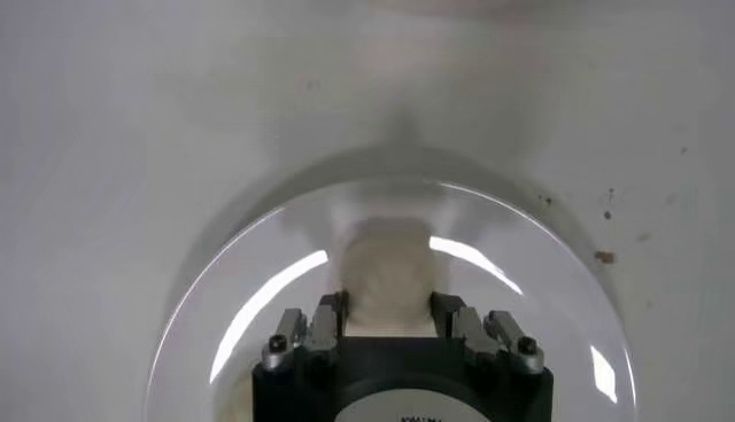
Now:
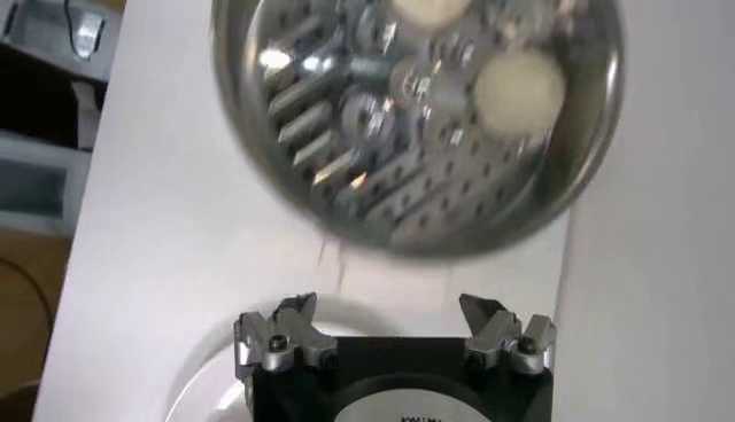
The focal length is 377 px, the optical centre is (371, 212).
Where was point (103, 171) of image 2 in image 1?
out of view
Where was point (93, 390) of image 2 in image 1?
[39, 353]
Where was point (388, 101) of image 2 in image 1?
out of view
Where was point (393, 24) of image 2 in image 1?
out of view
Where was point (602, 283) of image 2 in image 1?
out of view
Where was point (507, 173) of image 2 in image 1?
out of view
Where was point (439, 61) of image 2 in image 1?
out of view
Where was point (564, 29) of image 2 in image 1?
out of view
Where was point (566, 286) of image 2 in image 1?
out of view
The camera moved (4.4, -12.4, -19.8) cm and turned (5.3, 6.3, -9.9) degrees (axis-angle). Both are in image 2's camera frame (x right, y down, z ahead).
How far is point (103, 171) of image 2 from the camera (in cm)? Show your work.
Match in image 1: out of view, so can't triangulate
Depth by eye ≈ 42.8 cm
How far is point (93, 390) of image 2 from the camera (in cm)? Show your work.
Match in image 1: (39, 353)
Lens distortion: small
Without the rotation = (39, 353) rotated by (-5.3, -6.3, 9.9) degrees = (-84, 340)
Shift in x = -84 - 93 = -177 px
Pixels from centre = -84 - 371 = -455 px
Depth = (focal length × move right - pixels from centre × move ahead) / shift = (377 × 4.4 - (-455) × (-19.8)) / (-177) = (1658.8 - 9009) / (-177) = -7350.2 / (-177) = 41.5 cm
